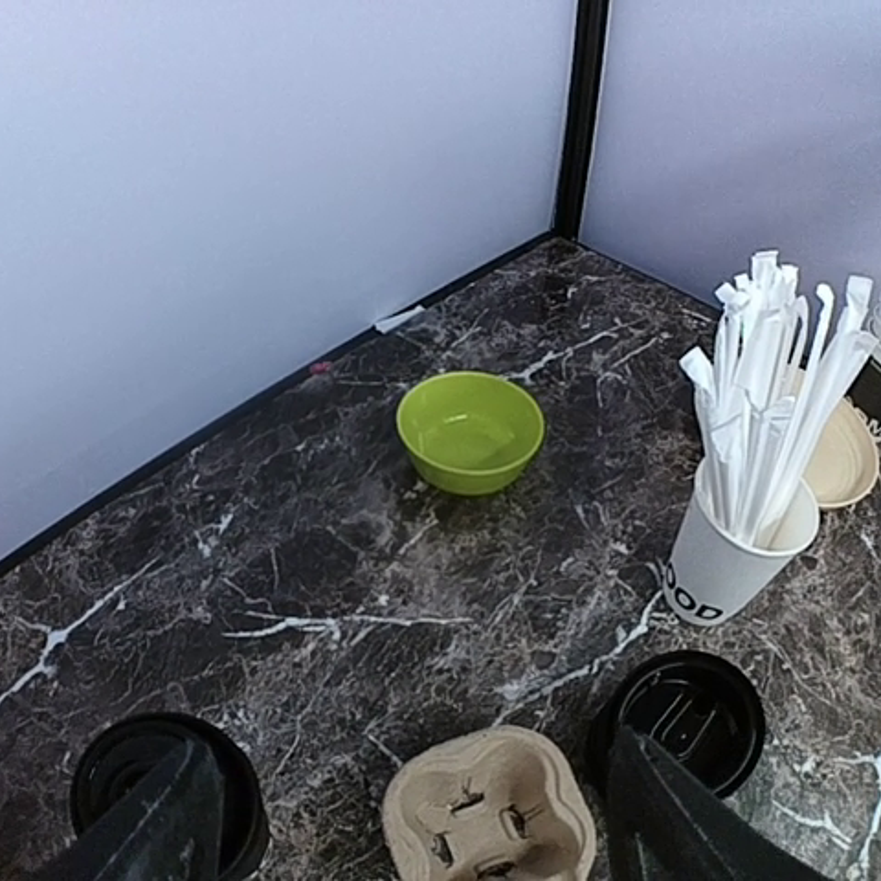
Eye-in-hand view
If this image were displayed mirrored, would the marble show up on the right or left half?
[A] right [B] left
A
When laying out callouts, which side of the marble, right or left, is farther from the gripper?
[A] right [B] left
B
